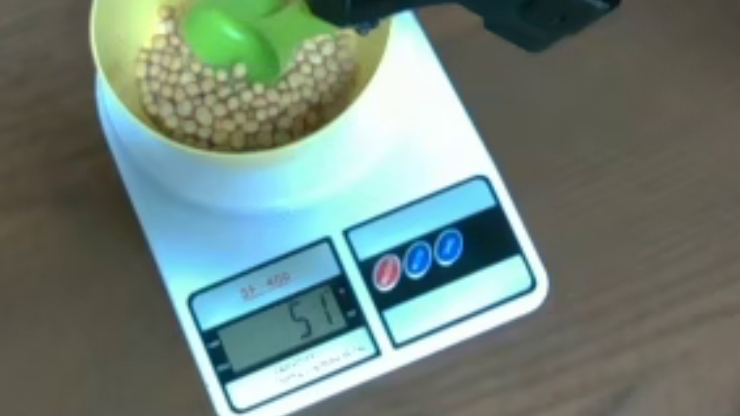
Q1. What is the direct line distance between pixel column 545, row 265 and pixel column 351, row 173 (millimetres)?
A1. 97 mm

Q2. Distance of pixel column 40, row 53 from the lens (millimetres)?
A2. 412 mm

Q3. How much distance separates the camera from pixel column 709, row 249 (millimetres)?
A3. 404 mm

